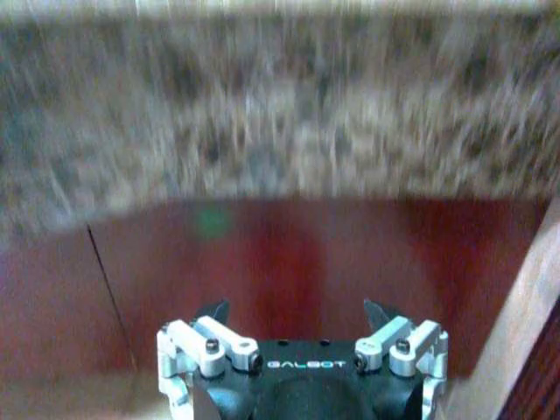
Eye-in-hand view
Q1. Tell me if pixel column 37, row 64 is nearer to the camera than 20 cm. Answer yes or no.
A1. No

